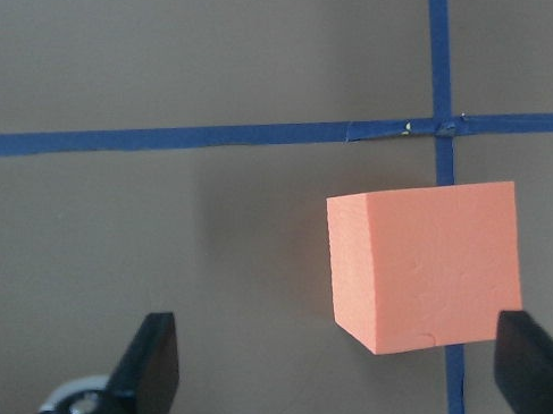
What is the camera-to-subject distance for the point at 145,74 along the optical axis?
0.24 meters

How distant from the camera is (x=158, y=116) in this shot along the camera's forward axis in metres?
0.25

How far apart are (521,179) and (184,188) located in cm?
17.0

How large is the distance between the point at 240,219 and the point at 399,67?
10.9 cm

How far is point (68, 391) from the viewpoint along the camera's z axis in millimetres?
238

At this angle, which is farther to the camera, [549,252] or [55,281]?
[549,252]

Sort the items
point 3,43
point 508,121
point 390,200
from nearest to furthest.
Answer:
point 390,200
point 3,43
point 508,121

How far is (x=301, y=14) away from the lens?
0.25 metres

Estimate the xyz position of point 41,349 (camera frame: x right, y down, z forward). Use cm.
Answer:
(-10.4, 6.3, 24.0)

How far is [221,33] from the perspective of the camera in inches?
9.82

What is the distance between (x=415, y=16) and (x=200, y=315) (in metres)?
0.18

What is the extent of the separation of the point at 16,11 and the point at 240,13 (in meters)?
0.10

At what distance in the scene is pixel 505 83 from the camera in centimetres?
26.8

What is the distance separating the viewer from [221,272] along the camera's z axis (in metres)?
0.25

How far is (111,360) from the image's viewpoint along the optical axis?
0.798ft

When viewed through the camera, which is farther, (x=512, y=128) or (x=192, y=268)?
(x=512, y=128)

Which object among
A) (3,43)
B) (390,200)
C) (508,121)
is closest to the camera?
(390,200)

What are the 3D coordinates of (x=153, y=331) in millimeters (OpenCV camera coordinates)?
(-31, 32, 137)

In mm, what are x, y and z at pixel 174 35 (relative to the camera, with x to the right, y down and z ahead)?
(-47, -80, 247)

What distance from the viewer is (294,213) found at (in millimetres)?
254

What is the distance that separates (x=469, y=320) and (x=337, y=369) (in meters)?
0.08

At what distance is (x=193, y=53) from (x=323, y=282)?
0.408 ft

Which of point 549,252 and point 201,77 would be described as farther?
point 549,252
